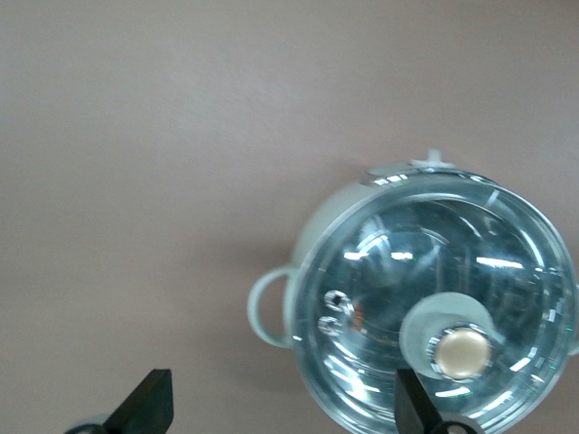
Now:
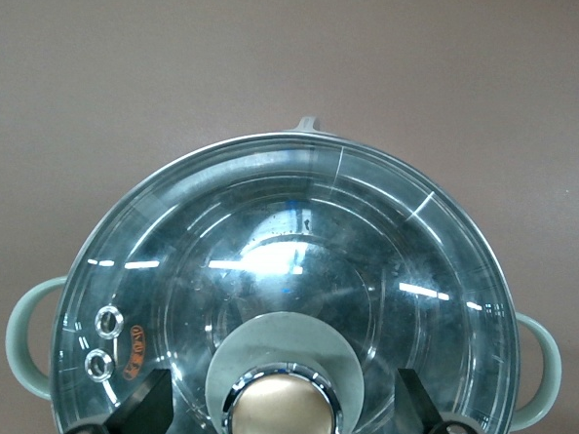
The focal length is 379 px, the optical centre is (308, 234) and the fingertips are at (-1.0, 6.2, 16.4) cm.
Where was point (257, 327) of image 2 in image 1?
[433, 301]
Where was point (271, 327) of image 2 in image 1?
[442, 301]
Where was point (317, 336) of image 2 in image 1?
[467, 304]
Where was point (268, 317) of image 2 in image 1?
[438, 295]
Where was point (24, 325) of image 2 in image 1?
[259, 305]
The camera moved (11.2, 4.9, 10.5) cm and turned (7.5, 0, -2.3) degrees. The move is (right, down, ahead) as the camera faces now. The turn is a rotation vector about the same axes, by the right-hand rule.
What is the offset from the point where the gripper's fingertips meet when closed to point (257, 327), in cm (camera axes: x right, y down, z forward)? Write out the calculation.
In image 1: (433, 301)
Lens distortion: small
Corrected for the turn = (433, 301) rotated by (-7.5, 0, 2.3) degrees = (433, 359)
Disparity in x = 433 - 257 = 176 px
Pixels from centre = 433 - 308 = 125 px
Depth = (focal length × move right - pixels from centre × move ahead) / disparity = (379 × 11.2 - 125 × 10.5) / 176 = (4244.8 - 1312.5) / 176 = 2932.3 / 176 = 16.7 cm
Right of the camera = (x - centre x) × depth / focal length = (257 - 308) × 16.7 / 379 = -2.2 cm
Down from the camera = (y - centre y) × depth / focal length = (327 - 234) × 16.7 / 379 = 4.1 cm
From the fingertips = (right, down, depth) - fingertips = (-2.2, 4.1, 16.7) - (-1.0, 6.2, 16.4) = (-1.2, -2.1, 0.3) cm
Between the fingers? no
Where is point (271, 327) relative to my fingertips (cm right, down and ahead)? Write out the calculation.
In image 1: (442, 301)
Lens distortion: small
Corrected for the turn = (442, 301) rotated by (-7.5, 0, 2.3) degrees = (443, 359)
Disparity in x = 443 - 271 = 172 px
Pixels from centre = 443 - 308 = 135 px
Depth = (focal length × move right - pixels from centre × move ahead) / disparity = (379 × 11.2 - 135 × 10.5) / 172 = (4244.8 - 1417.5) / 172 = 2827.3 / 172 = 16.4 cm
Right of the camera = (x - centre x) × depth / focal length = (271 - 308) × 16.4 / 379 = -1.6 cm
Down from the camera = (y - centre y) × depth / focal length = (327 - 234) × 16.4 / 379 = 4.0 cm
From the fingertips = (right, down, depth) - fingertips = (-1.6, 4.0, 16.4) - (-1.0, 6.2, 16.4) = (-0.6, -2.2, 0.0) cm
Between the fingers? no
